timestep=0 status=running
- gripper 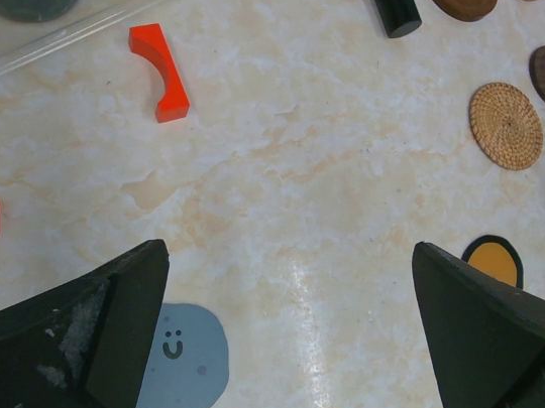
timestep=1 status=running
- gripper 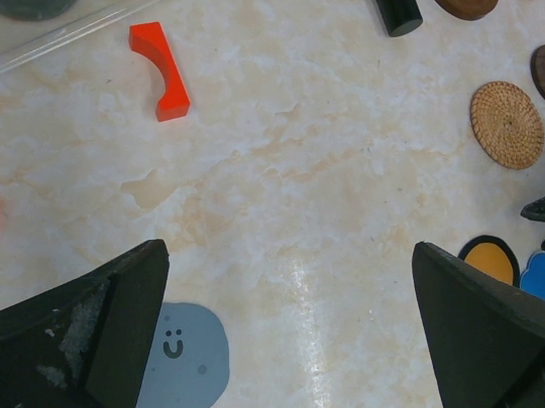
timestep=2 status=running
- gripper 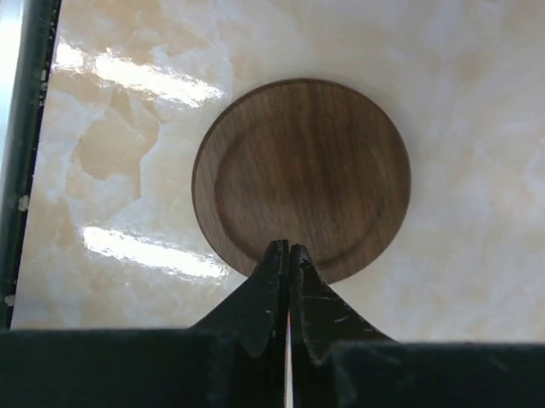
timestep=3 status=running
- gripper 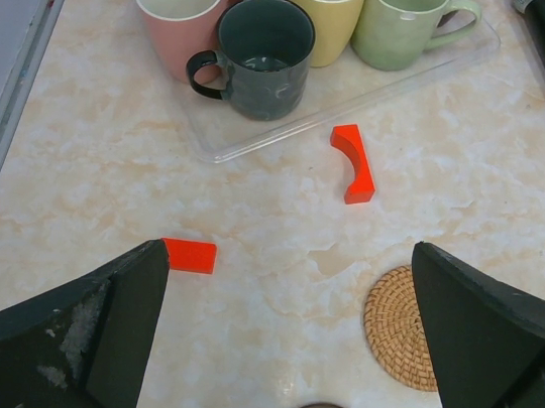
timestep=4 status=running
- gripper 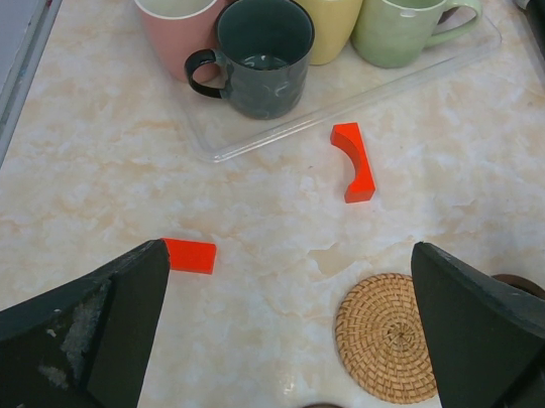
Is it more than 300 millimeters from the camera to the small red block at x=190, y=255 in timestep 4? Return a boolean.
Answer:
true
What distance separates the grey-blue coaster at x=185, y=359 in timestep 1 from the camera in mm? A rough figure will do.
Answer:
332
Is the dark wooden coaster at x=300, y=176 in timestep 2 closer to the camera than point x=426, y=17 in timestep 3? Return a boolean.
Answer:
true
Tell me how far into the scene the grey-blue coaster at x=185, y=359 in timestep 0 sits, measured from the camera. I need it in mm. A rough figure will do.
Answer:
333
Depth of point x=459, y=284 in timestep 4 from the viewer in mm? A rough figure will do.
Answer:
105
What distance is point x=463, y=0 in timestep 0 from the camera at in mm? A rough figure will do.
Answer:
508
